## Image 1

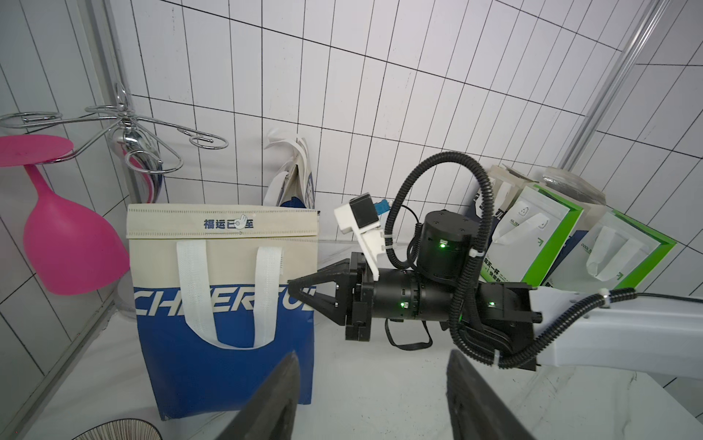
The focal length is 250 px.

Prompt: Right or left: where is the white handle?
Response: Left

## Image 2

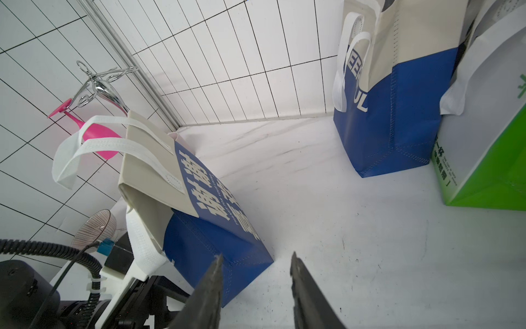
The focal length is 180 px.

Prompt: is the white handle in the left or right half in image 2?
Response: Right

